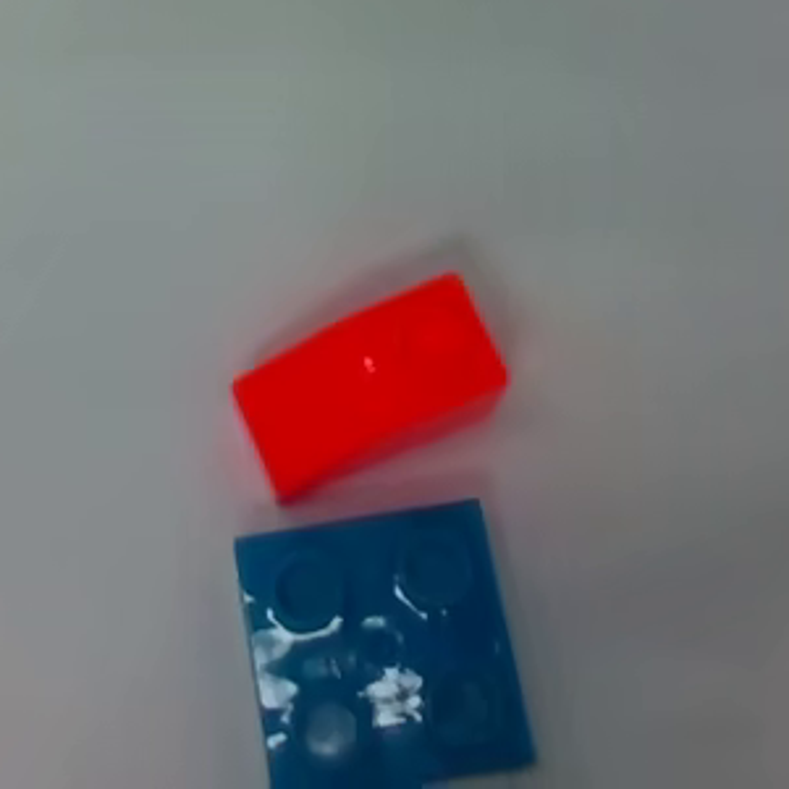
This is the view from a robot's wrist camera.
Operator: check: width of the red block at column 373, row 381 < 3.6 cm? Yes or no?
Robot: Yes
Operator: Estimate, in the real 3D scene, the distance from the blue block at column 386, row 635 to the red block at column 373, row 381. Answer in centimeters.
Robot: 3.0 cm
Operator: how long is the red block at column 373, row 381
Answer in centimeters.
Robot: 3.2 cm
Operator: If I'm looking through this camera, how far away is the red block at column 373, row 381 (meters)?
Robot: 0.192 m
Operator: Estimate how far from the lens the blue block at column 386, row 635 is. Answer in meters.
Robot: 0.187 m
